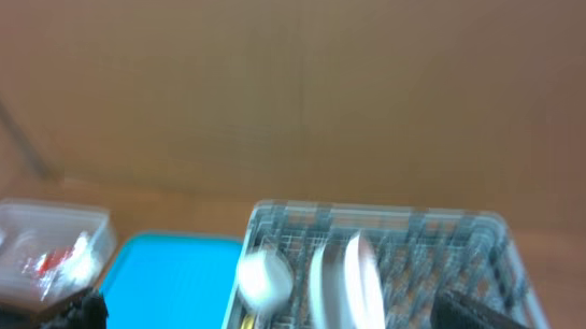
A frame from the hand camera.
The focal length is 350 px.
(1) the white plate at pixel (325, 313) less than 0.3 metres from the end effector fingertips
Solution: no
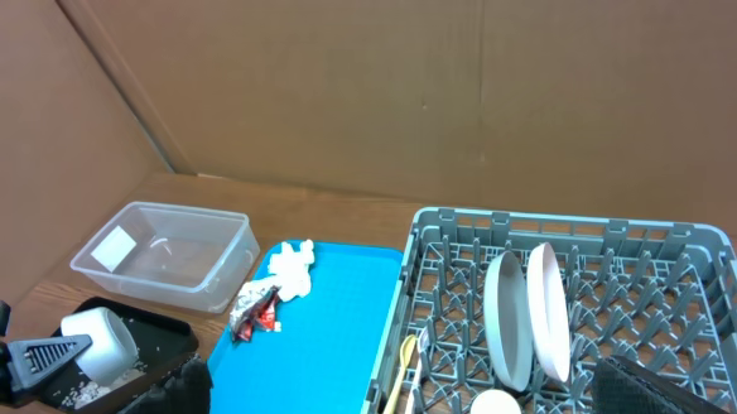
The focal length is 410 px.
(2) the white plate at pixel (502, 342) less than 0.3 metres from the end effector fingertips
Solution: no
